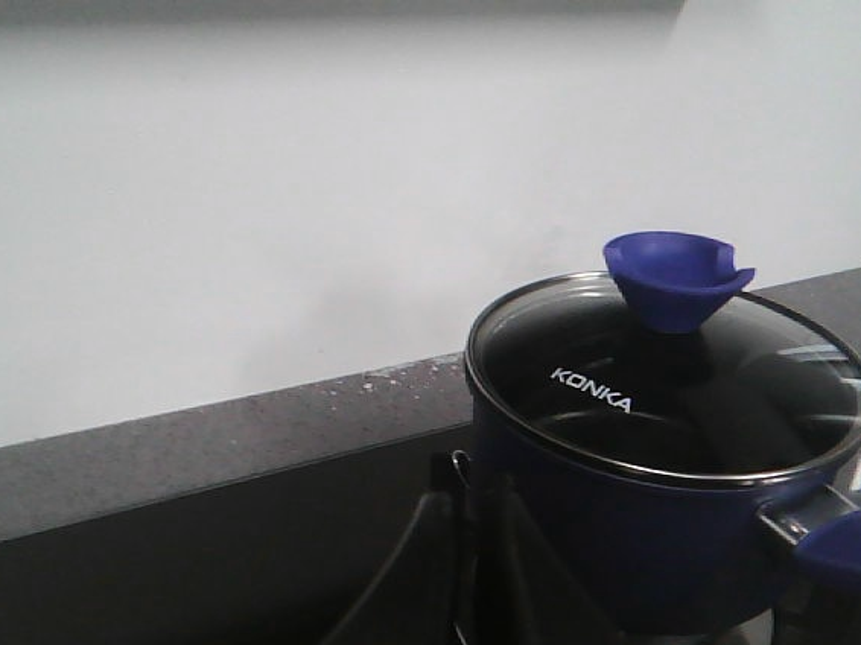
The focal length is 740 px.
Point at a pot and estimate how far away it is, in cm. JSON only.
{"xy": [671, 419], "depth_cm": 27.6}
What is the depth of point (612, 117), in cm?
58.4
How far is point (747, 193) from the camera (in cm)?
67.8
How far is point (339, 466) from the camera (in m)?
0.481
